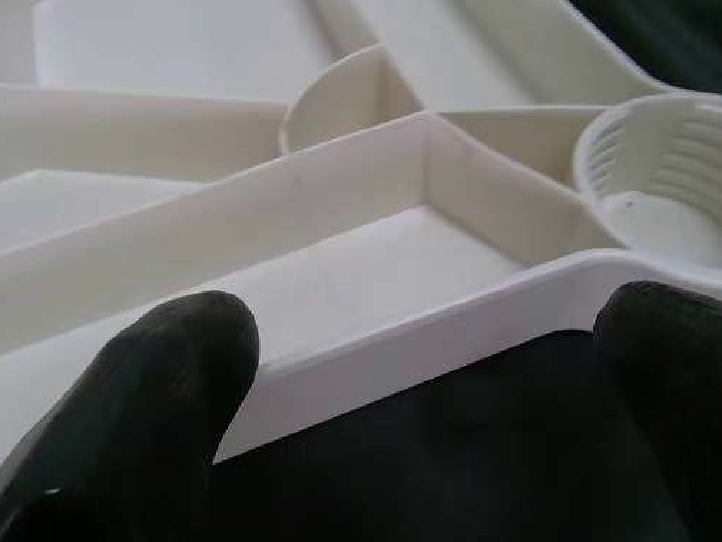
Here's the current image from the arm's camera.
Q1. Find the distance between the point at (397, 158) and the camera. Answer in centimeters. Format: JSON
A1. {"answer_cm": 14.3}

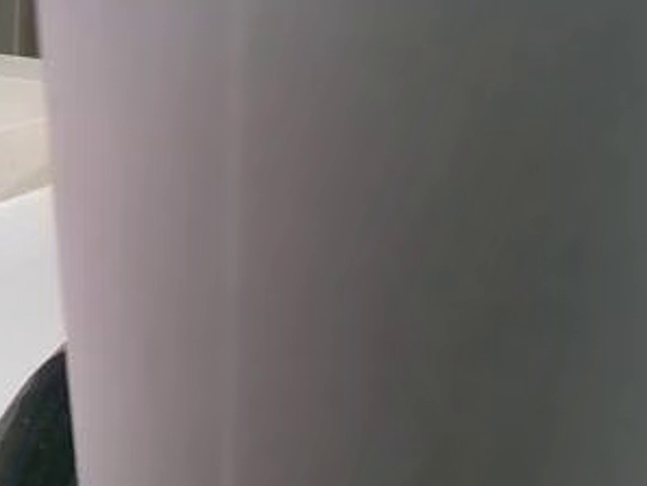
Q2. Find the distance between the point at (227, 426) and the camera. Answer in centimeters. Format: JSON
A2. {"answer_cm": 5.2}

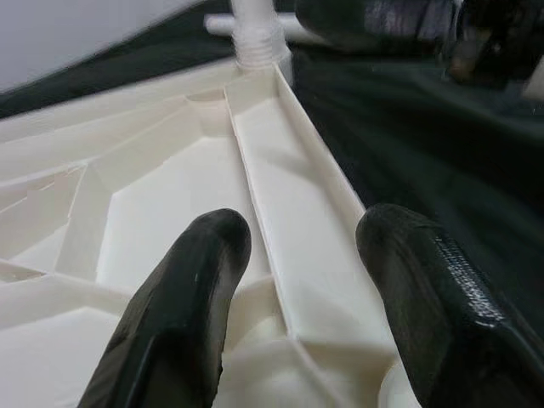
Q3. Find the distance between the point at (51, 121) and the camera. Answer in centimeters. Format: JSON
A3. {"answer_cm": 26.7}

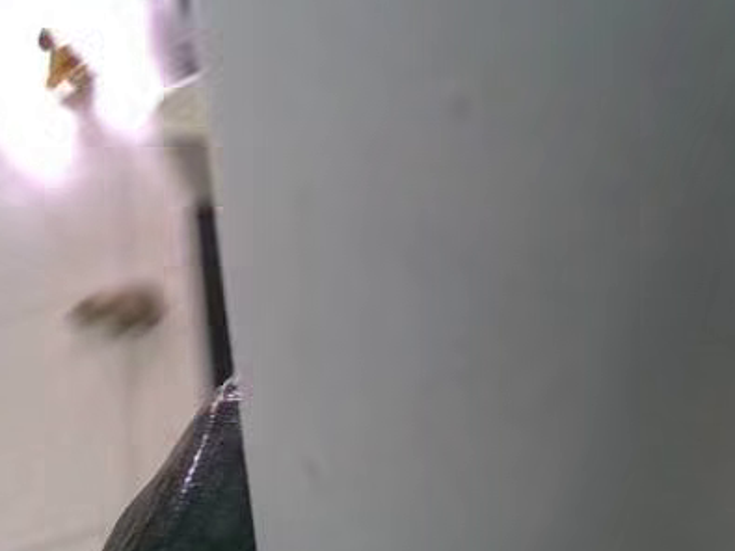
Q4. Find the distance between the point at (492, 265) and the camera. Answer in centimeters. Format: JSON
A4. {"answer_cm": 4.7}

